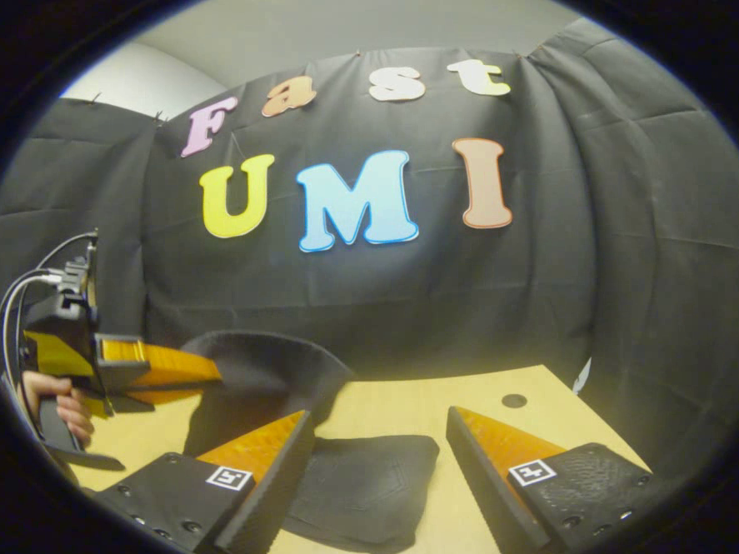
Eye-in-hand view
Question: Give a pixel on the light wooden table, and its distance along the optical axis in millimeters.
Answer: (428, 398), 511 mm

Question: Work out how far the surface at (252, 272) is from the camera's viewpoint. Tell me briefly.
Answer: Depth: 784 mm.

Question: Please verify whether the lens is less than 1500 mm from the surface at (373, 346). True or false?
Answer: True

